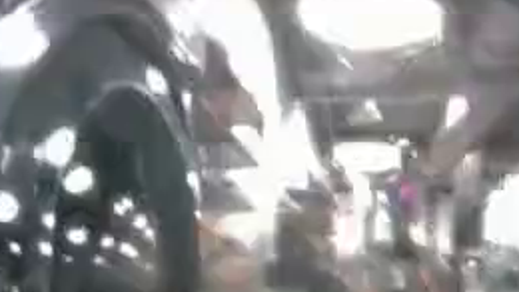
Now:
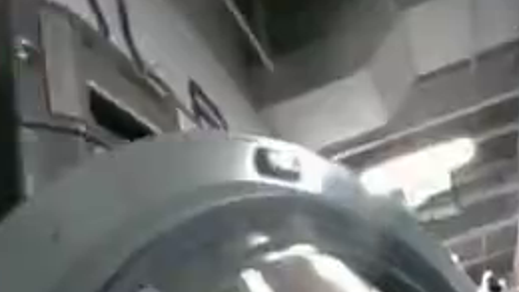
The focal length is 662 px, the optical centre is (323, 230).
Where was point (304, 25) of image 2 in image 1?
out of view
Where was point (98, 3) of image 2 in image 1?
out of view
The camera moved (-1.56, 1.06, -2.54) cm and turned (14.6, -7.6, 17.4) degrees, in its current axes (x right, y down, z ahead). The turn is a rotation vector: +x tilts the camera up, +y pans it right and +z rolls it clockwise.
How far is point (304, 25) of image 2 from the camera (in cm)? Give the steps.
Match in image 1: out of view, so can't triangulate
Estimated depth ≈ 575.1 cm
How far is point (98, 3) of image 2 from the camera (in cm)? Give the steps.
Match in image 1: out of view, so can't triangulate
Estimated depth ≈ 295.2 cm
